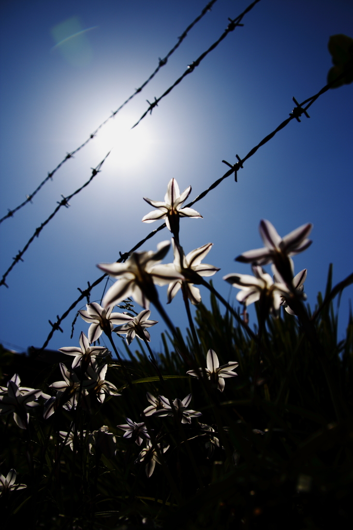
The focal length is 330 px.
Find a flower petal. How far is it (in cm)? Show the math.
Location: (255, 256)
Endpoints: (235, 258), (271, 255)
Size in the image = √((271 − 235)² + (258 − 255)²) = 36 px
True size ≈ 1.5 cm
Depth = focal length × true size / size in the image = 330 × 1.5 / 36 = 13.8 cm
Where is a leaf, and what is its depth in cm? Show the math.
Location: (155, 379)
Endpoints: (117, 388), (189, 376)
Size in the image = √((189 − 117)² + (388 − 376)²) = 73 px
True size ≈ 4.9 cm
Depth = focal length × true size / size in the image = 330 × 4.9 / 73 = 22.2 cm
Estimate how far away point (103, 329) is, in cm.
23.5
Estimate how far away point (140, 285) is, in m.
0.148
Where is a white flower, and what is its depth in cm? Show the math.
Location: (139, 276)
Endpoints: (103, 298), (169, 246)
Size in the image = √((169 − 103)² + (298 − 246)²) = 84 px
True size ≈ 3.8 cm
Depth = focal length × true size / size in the image = 330 × 3.8 / 84 = 14.9 cm
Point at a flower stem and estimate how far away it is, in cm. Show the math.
Location: (192, 325)
Endpoints: (182, 282), (199, 363)
Size in the image = √((199 − 182)² + (363 − 282)²) = 83 px
True size ≈ 4.8 cm
Depth = focal length × true size / size in the image = 330 × 4.8 / 83 = 19.1 cm
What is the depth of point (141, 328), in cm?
24.1
